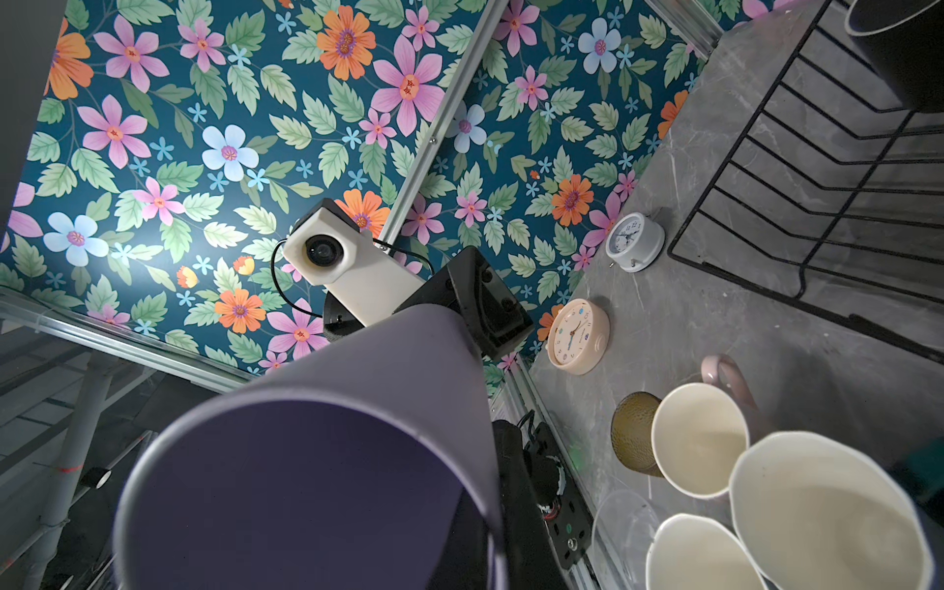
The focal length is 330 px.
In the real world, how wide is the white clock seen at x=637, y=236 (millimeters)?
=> 88 millimeters
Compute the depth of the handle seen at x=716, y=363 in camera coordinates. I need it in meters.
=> 0.287 meters
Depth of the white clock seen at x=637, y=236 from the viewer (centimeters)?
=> 51.8 centimeters
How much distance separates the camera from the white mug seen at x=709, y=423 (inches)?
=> 11.8 inches
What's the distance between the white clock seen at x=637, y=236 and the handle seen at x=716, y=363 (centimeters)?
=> 27.0 centimeters
